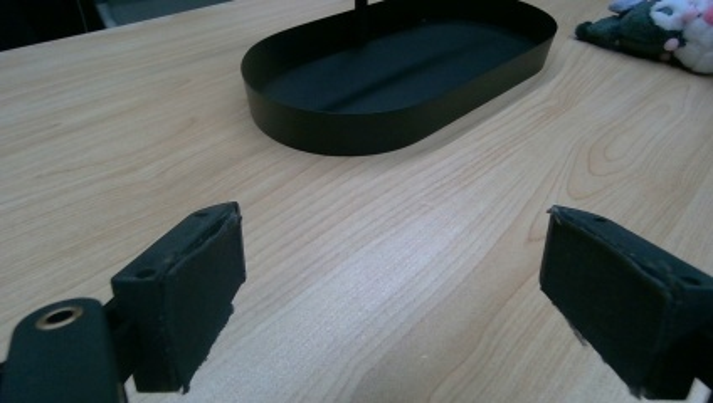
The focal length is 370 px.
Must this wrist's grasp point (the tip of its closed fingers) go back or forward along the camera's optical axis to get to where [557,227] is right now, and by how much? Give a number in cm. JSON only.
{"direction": "back", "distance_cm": 2.7}

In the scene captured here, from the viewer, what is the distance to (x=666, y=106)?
27.6 centimetres

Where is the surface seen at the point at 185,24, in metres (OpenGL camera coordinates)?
(-0.190, 0.198, -0.403)

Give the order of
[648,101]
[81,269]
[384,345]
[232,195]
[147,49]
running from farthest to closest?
[147,49], [648,101], [232,195], [81,269], [384,345]

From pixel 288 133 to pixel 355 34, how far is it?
16.7cm

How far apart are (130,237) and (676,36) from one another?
1.435ft

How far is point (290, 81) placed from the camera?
29.8 centimetres

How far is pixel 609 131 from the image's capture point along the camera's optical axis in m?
0.252

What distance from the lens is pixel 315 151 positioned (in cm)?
23.2

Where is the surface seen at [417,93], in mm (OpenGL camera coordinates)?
(48, 85, -286)

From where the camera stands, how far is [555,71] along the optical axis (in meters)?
0.317

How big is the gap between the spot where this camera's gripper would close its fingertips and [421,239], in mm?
75

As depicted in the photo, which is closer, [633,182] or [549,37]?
[633,182]

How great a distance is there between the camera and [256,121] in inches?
9.91

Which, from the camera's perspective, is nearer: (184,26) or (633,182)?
(633,182)

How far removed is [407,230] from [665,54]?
31.6 cm

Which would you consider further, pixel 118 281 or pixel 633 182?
pixel 633 182

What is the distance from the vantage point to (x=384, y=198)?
205 millimetres

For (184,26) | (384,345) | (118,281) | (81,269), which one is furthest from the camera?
(184,26)

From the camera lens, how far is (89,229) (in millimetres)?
188

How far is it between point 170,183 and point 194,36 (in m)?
0.236

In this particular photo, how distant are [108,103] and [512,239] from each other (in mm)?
301

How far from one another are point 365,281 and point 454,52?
0.864 ft

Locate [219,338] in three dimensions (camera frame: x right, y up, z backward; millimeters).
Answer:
(-56, -55, -147)

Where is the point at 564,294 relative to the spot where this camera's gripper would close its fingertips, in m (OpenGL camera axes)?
(0.039, -0.015, 0.028)

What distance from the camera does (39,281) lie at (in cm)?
16.6

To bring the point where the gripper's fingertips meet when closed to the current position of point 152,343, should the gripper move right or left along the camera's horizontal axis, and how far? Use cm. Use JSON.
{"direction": "left", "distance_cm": 4.6}
